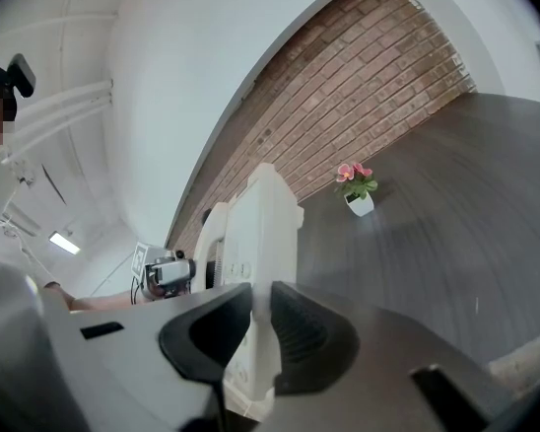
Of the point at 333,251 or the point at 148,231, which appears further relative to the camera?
the point at 148,231

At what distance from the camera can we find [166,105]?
0.69m

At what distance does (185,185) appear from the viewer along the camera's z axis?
110.3 cm

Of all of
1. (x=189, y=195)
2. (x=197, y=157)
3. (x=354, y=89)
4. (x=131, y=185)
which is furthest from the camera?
(x=131, y=185)

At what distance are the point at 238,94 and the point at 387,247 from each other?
83.4cm

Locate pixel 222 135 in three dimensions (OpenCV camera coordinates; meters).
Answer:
(-0.308, -0.526, 0.868)

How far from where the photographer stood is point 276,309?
0.10 m

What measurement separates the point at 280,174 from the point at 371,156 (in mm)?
513

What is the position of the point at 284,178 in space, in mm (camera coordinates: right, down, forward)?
(90, -236, 905)

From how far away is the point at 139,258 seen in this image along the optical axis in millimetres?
212

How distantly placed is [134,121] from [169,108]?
58.7 cm

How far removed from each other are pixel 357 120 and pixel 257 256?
781 millimetres

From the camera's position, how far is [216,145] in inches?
36.62

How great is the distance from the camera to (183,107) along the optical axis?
67.4 centimetres

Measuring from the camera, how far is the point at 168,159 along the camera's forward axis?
99.5cm

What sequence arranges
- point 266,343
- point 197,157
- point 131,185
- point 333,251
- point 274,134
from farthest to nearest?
point 131,185 → point 197,157 → point 274,134 → point 333,251 → point 266,343

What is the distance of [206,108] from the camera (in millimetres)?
645

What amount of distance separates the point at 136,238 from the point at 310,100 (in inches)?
179.27

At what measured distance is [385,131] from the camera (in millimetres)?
543

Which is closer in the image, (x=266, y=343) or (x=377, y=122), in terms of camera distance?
(x=266, y=343)

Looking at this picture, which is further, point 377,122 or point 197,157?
point 197,157

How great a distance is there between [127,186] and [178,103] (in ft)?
6.42

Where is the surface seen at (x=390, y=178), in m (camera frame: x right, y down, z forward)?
(0.416, -0.127, 0.428)
